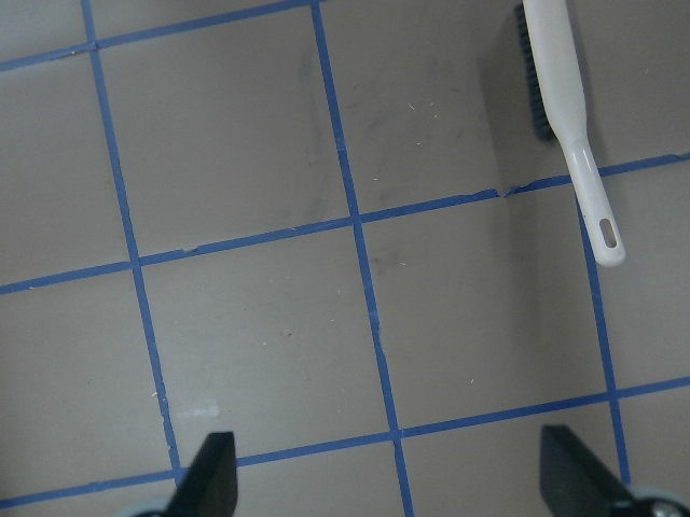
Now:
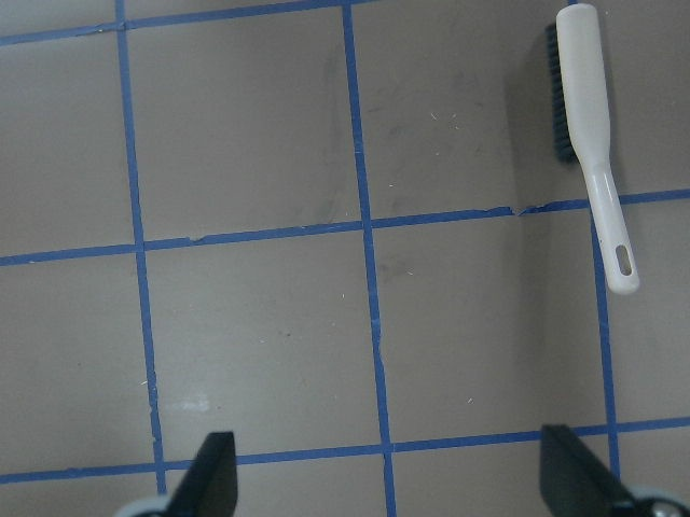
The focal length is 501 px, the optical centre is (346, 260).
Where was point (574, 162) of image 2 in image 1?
[553, 139]
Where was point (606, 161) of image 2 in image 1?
[584, 136]
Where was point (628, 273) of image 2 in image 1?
[613, 245]
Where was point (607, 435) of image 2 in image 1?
[608, 402]
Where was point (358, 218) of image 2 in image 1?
[347, 214]
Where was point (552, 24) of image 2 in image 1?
[520, 4]
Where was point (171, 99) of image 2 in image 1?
[151, 114]
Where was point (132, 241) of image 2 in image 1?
[127, 258]
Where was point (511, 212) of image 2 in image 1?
[496, 194]
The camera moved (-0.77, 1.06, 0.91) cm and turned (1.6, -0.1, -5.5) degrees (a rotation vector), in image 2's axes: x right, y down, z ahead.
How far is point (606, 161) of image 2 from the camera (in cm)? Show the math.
In image 1: (584, 136)
Lens distortion: small
Corrected for the turn = (584, 136) rotated by (-1.6, 0.1, 5.5) degrees = (594, 174)
Shift in y = 174 − 161 = 13 px
Pixels from centre = 174 − 260 = -86 px
Depth = (focal length × move down − pixels from centre × move ahead) ÷ shift = (501 × 1.06 − (-86) × 0.91) ÷ 13 = (531.06 − (-78.26)) ÷ 13 = 609.32 ÷ 13 = 46.9 cm
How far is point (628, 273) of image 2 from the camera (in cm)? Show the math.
In image 1: (613, 245)
Lens distortion: small
Corrected for the turn = (613, 245) rotated by (-1.6, 0.1, 5.5) degrees = (614, 285)
Shift in x = 614 − 628 = -14 px
Pixels from centre = 614 − 346 = 268 px
Depth = (focal length × move right − pixels from centre × move ahead) ÷ shift = (501 × (-0.77) − 268 × 0.91) ÷ (-14) = (-385.77 − 243.88) ÷ (-14) = -629.65 ÷ (-14) = 45.0 cm
